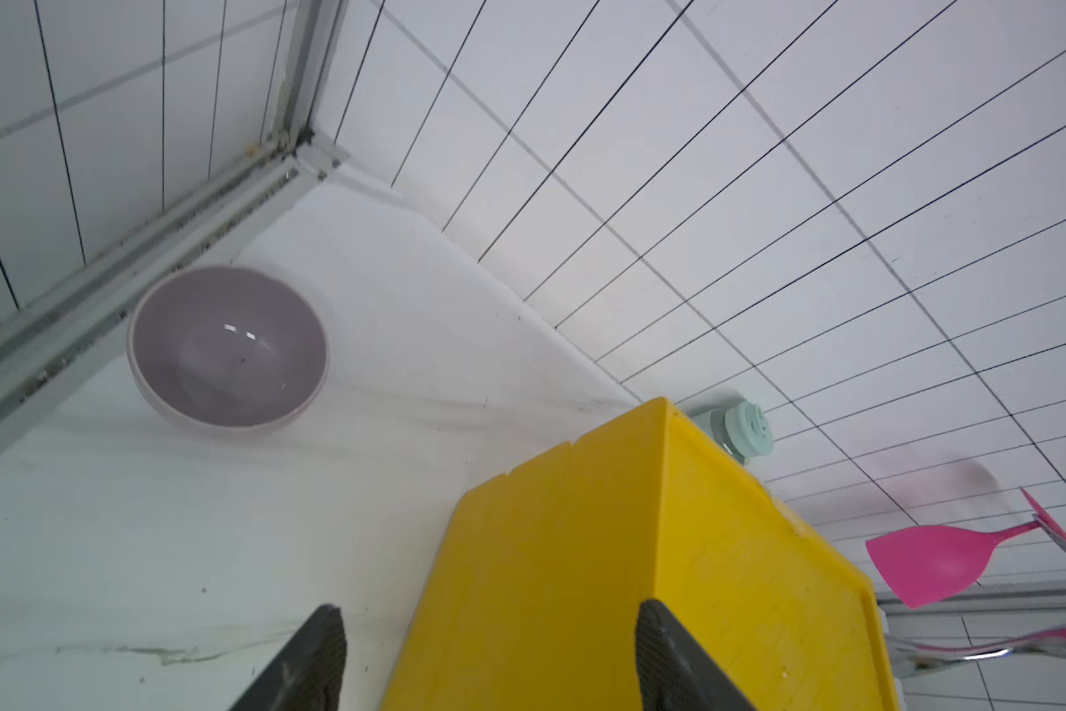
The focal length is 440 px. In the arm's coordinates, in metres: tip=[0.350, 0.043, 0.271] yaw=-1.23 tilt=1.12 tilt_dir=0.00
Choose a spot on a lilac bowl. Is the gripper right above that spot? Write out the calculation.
Lilac bowl: at (230, 349)
Going straight down, the gripper lands at: (254, 641)
Gap right in the image ≈ -0.063 m
Gap up in the image ≈ 0.178 m
Image right, in the arm's axes = (cos(yaw), sin(yaw)) = (cos(-1.23), sin(-1.23)) = (0.334, -0.942)
Image up, in the arm's axes = (-sin(yaw), cos(yaw)) = (0.942, 0.334)
Move = gap right × image right + gap up × image up = -0.063 × (0.334, -0.942) + 0.178 × (0.942, 0.334) = (0.147, 0.119) m
Goal = tip + move = (0.350, 0.043) + (0.147, 0.119) = (0.497, 0.162) m
Length of the move = √(0.147² + 0.119²) = 0.189 m
Lined up (within 0.02 m)? 0.189 ≥ 0.02, so no
